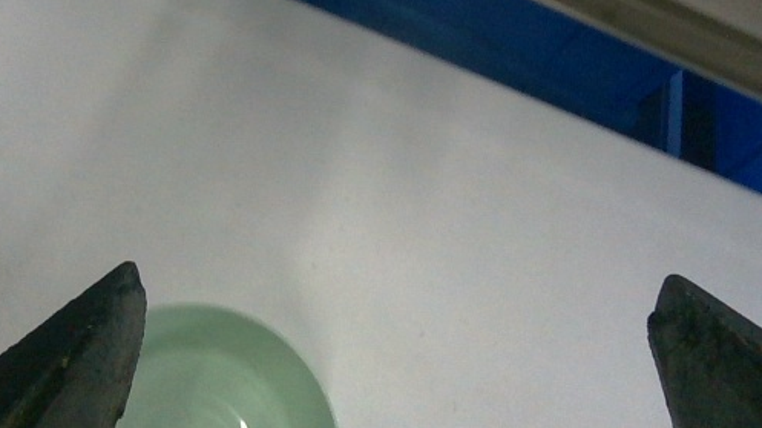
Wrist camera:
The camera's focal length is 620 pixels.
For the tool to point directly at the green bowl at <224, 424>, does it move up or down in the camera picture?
Move the hand down.
